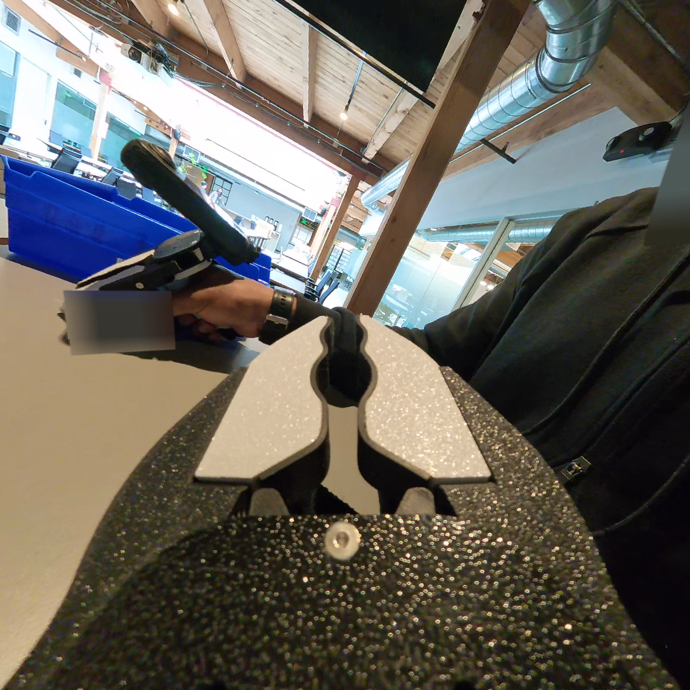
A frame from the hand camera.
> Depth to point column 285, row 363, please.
0.098 metres
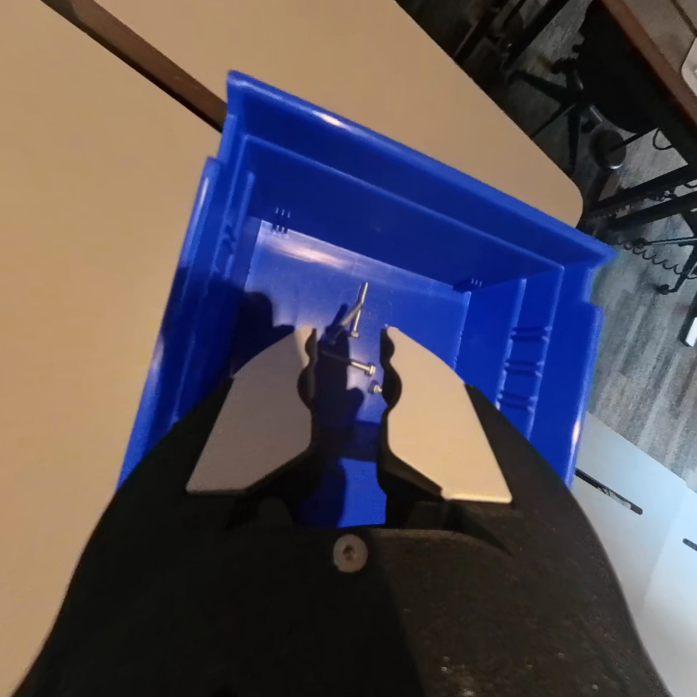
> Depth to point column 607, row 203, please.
1.667 metres
